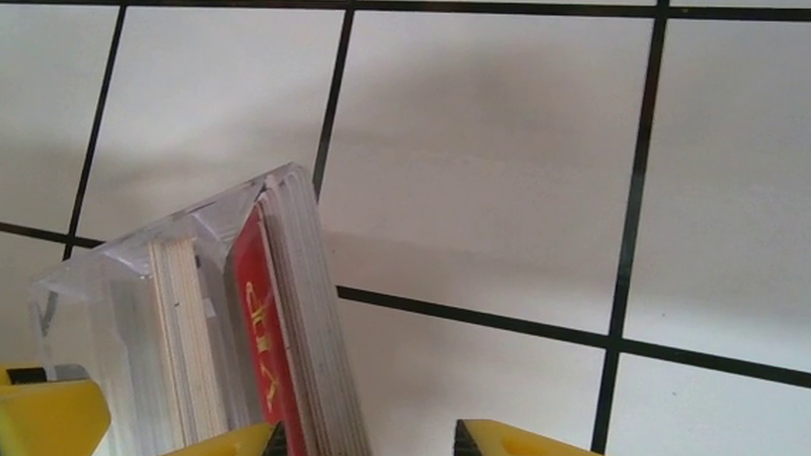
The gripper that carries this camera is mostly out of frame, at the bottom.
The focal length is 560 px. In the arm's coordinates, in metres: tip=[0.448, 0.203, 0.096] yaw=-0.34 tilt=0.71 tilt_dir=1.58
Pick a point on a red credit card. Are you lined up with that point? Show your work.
Red credit card: pixel (252, 264)
Where the gripper would land if lowered vertically: (445, 406)
Gap right in the picture: about -0.031 m
Gap up in the picture: about 0.036 m
Picture right, in the arm's axes = (cos(yaw), sin(yaw)) = (cos(-0.34), sin(-0.34)) = (0.943, -0.333)
Picture up, in the arm's axes = (-sin(yaw), cos(yaw)) = (0.333, 0.943)
Move = gap right * picture right + gap up * picture up = -0.031 * (0.943, -0.333) + 0.036 * (0.333, 0.943) = (-0.017, 0.044) m
Target = tip + move = (0.448, 0.203) + (-0.017, 0.044) = (0.431, 0.247) m
Length of the move = sqrt((-0.017)^2 + 0.044^2) = 0.047 m
Lined up (within 0.02 m)? 0.047 >= 0.02, so no
